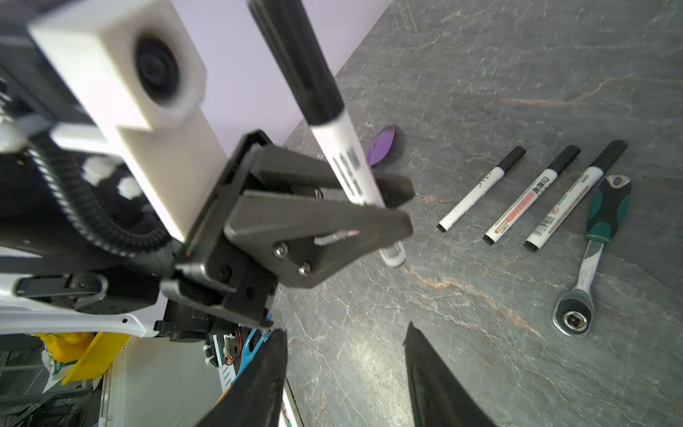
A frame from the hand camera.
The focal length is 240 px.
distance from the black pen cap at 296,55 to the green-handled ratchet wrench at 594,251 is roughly 31.2 cm
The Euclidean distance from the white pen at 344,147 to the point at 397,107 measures 41.0 cm.
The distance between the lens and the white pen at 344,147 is 8.1 cm.
